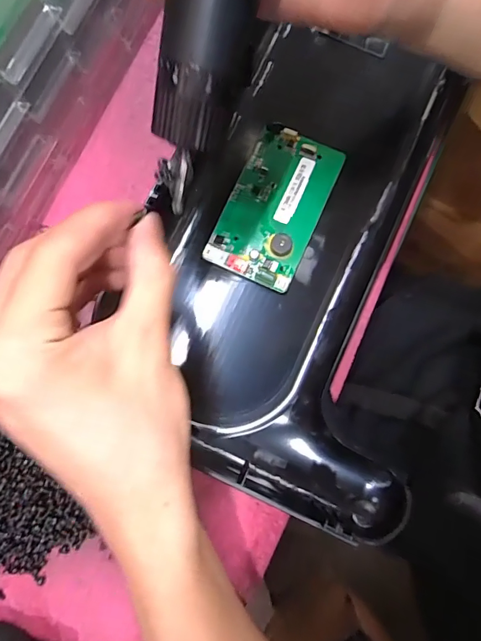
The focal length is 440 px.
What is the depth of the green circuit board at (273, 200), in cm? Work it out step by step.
Edge pixels: (306, 137), (240, 277)
Physical size: about 10.3 cm
Size in the image = sqrt((306 - 240)^2 + (277 - 137)^2) = 155 px
Distance from the camera = focal length * physical size / size in the image = 440 * 10.3 / 155 = 29.2 cm
